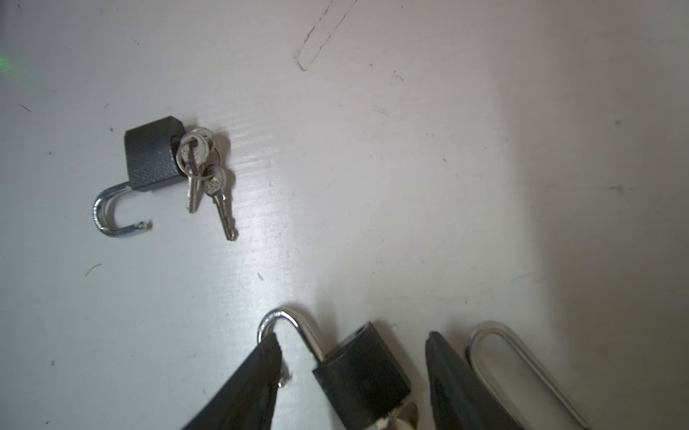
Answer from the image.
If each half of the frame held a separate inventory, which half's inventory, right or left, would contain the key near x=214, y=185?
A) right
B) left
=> B
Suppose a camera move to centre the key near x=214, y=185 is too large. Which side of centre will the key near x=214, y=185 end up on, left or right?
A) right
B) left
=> A
